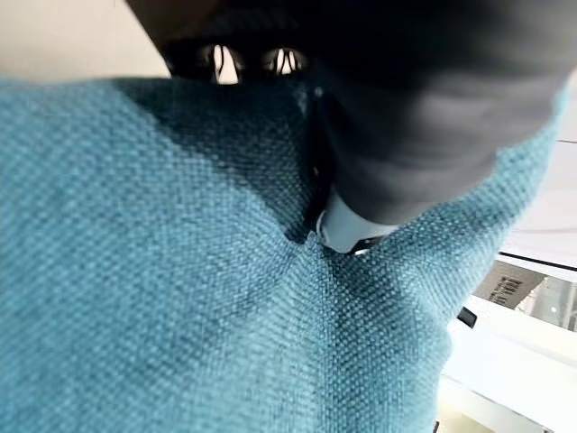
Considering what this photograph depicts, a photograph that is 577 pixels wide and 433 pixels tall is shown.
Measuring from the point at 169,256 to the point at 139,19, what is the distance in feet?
0.189

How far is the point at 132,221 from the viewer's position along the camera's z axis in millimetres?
68

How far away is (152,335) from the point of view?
7.2cm

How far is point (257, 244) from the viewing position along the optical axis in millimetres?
84

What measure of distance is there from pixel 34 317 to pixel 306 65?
3.58 inches

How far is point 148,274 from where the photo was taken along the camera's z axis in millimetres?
71

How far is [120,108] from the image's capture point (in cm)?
6.4

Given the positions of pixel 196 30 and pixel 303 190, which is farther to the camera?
pixel 303 190

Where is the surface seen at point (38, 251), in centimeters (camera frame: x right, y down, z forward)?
(-5.5, 0.4, 6.1)

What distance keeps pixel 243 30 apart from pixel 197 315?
73mm

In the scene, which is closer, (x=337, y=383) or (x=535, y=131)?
(x=535, y=131)

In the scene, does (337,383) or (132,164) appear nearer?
(132,164)

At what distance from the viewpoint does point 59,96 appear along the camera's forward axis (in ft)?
0.201

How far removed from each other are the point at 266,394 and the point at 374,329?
4.1 cm

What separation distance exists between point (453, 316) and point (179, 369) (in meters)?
0.093

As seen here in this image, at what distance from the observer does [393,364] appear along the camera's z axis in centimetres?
9.6

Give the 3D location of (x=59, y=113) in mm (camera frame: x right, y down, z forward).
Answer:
(-50, -26, 61)

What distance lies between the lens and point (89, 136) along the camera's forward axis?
2.45 inches

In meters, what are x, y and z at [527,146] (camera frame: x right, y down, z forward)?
(0.072, -0.027, 0.087)

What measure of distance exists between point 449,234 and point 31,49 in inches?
8.10

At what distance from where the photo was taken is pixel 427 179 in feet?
0.205
